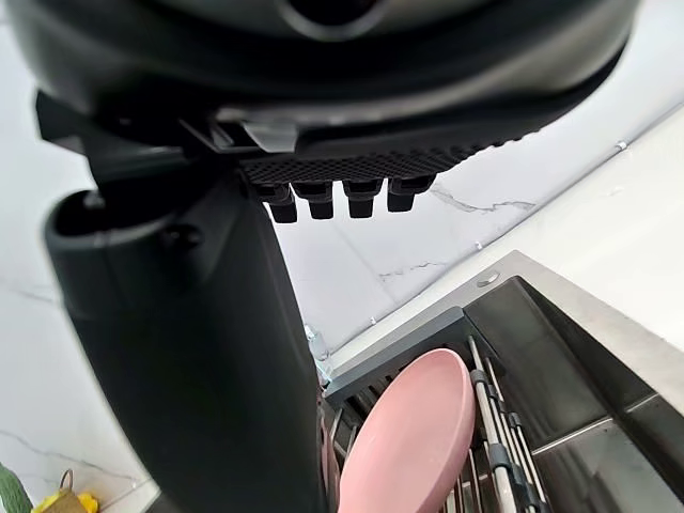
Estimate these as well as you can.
(1) Which has the lower depth value, the surface at 293,448 or the pink plate? Tell me briefly.
Solution: The surface at 293,448.
(2) Which one is closer to the lens, the surface at 654,280 or the surface at 476,250, in this image? Answer in a sentence.
Solution: Pretty sure it's the surface at 654,280.
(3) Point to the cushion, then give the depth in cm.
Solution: I can't find the cushion in this picture.
